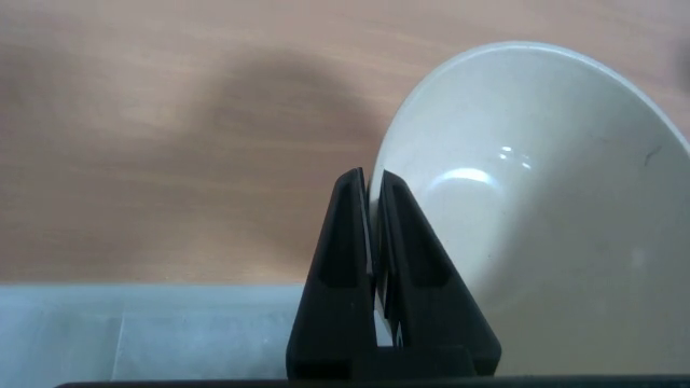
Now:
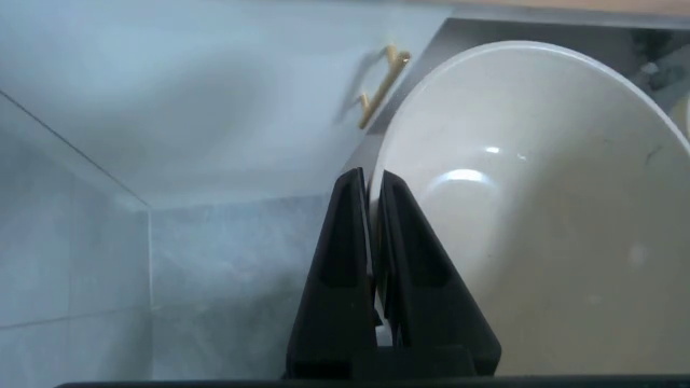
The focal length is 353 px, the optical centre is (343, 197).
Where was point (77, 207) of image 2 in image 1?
[36, 348]
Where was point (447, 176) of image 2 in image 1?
moved
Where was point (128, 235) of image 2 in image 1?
[92, 351]
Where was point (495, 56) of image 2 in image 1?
moved
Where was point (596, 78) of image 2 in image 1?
moved
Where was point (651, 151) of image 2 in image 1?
moved
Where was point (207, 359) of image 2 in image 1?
out of view
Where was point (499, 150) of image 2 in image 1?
moved
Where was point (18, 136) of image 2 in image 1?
out of view
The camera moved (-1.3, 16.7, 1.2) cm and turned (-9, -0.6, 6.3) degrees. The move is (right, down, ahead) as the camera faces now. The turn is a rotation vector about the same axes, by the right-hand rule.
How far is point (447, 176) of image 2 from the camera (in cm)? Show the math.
In image 1: it moved, so can't triangulate
Depth by eye ≈ 16.6 cm
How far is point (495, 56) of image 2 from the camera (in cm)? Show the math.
In image 1: it moved, so can't triangulate
Depth by eye ≈ 12.7 cm
